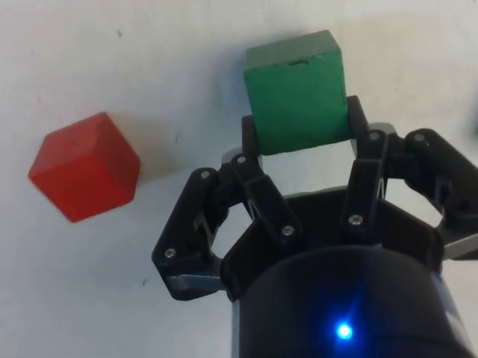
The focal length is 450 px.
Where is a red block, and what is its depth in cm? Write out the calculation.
Pixel: (85, 168)
Edges: (38, 188), (132, 150)
Size in pixels = √((132 - 38)² + (188 - 150)²) = 101 px
Real size ≈ 7.0 cm
Distance = focal length × real size / size in pixels = 450 × 7.0 / 101 = 31.2 cm
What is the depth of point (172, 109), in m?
0.32
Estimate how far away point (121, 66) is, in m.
0.30
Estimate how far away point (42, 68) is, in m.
0.30
